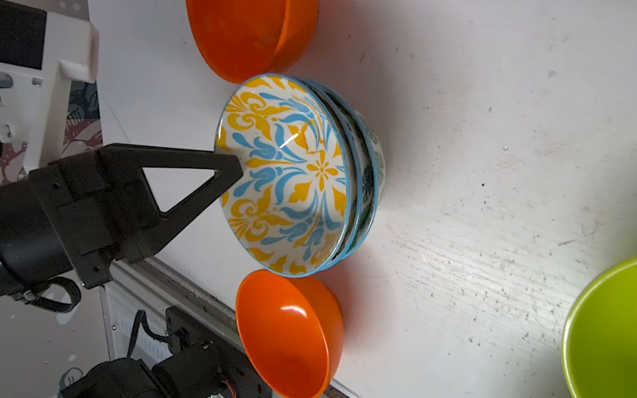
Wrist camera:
Between the spot at column 564, row 188 and the spot at column 80, row 46, the nearer to the camera turns out to be the spot at column 564, row 188.
The distance between the camera and the spot at column 623, row 156 comes out to 19.1 centimetres.
The distance between the camera and the spot at column 371, row 153 comes out to 24.6 centimetres.
From the viewpoint of this photo, the spot at column 337, row 229 is 27.6 centimetres away.
